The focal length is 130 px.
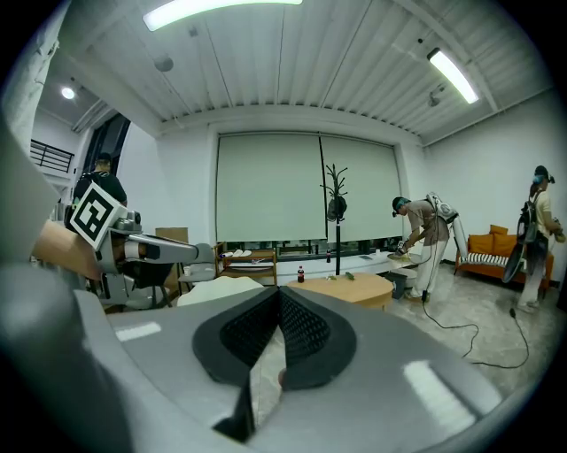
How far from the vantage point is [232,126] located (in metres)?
1.869

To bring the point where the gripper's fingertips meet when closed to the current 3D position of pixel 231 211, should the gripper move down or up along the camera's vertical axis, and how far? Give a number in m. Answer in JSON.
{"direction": "up", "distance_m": 0.165}

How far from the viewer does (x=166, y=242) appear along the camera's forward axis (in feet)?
0.529

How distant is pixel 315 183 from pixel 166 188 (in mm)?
2377

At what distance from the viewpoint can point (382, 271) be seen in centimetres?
187.9

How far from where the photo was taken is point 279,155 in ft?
6.705

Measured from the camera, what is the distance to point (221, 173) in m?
1.983

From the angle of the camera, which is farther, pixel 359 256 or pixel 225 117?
pixel 359 256

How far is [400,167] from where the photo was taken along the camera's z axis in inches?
83.01

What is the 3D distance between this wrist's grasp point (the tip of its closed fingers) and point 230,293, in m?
1.345

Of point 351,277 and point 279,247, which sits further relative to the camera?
point 279,247

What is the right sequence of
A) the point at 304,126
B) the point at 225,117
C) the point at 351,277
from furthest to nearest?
the point at 304,126 → the point at 225,117 → the point at 351,277

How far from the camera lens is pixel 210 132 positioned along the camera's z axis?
1.769 metres

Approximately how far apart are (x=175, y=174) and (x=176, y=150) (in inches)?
16.97

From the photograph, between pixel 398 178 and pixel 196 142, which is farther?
pixel 398 178

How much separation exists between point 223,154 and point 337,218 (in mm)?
1997

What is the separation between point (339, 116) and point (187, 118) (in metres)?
2.573

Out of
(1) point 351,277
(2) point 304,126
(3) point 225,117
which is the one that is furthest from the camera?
(2) point 304,126

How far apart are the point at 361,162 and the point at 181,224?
3162mm

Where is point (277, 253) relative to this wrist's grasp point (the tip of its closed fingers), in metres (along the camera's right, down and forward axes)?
(-0.043, 0.519, 2.087)

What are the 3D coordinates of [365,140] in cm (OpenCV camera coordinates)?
(165.2, -154.4, 214.1)

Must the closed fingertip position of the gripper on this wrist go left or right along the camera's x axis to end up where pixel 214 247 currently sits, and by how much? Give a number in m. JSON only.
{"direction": "left", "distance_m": 0.729}

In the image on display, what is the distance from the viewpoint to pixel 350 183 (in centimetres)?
209.3

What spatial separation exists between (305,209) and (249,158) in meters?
1.197

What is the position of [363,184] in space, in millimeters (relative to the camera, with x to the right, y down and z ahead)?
(1460, -613, 2108)

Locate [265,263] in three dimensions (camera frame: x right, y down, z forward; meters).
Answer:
(-0.240, 0.688, 2.028)

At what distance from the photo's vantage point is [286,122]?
6.194 feet
